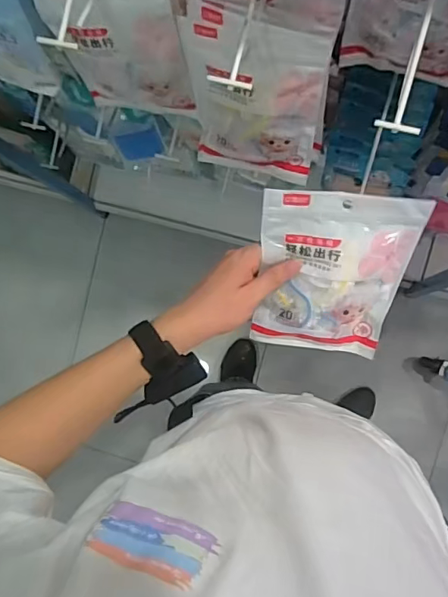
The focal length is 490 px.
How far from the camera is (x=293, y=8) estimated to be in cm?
58.5

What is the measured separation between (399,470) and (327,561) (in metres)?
0.216

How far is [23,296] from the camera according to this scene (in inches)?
71.45

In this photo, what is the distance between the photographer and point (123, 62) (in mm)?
658

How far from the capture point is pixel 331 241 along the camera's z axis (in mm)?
503

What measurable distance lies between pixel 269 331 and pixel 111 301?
121.0 cm

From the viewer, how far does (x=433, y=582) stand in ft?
0.992

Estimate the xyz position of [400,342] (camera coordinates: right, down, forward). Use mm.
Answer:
(582, 147, 1591)

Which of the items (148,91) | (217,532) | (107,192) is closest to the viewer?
(217,532)

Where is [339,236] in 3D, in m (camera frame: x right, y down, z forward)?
(0.116, -0.059, 0.500)

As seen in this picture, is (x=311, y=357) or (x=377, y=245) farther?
(x=311, y=357)

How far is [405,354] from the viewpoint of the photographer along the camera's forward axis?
1587 mm

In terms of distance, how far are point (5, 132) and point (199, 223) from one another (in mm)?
568

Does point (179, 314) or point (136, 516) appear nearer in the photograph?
point (136, 516)

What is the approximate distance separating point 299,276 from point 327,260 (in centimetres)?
4.0

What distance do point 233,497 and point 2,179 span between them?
1614 mm

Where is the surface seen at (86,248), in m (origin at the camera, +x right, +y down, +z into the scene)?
(-0.457, -0.156, 1.717)

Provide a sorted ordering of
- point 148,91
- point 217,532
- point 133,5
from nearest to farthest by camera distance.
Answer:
1. point 217,532
2. point 133,5
3. point 148,91

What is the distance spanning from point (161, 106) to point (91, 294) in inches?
43.13

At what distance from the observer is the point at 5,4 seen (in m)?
0.631

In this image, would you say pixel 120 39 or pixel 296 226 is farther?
pixel 120 39

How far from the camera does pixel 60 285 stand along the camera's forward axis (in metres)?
1.776

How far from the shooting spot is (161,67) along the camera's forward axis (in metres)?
0.666
